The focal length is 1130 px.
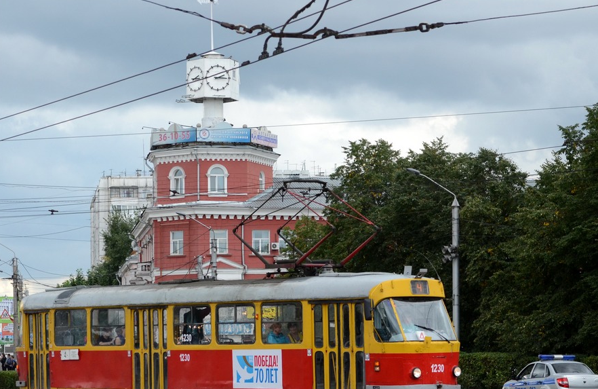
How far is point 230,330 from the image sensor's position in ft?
72.4

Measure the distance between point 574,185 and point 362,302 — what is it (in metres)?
21.9

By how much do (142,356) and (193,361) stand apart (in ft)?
4.95

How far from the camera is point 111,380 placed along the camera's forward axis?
78.4 ft

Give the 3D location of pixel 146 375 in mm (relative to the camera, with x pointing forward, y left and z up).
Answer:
(23337, 3156, -3741)

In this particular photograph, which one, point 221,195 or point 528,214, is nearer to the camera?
point 528,214

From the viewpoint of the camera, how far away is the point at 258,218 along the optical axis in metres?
75.1

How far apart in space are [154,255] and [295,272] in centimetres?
5703

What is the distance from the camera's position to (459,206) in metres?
47.2

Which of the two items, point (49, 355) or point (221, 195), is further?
point (221, 195)

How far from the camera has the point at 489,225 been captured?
4852 centimetres

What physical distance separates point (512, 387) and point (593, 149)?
12107mm

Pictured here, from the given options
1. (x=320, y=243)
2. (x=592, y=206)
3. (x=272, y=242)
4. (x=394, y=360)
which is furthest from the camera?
(x=272, y=242)

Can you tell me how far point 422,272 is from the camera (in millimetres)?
21226

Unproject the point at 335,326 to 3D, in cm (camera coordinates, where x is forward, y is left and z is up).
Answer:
(2041, -65, -238)

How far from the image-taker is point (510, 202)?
49.9 m

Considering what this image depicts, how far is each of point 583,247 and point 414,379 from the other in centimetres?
2123

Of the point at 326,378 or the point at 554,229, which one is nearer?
the point at 326,378

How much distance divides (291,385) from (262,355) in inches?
35.6

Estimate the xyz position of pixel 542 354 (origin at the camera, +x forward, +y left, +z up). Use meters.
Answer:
(41.36, -8.81, -5.78)

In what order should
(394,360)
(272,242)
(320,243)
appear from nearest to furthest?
(394,360)
(320,243)
(272,242)

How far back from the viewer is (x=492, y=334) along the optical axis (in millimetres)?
47051

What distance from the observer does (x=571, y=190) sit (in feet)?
133
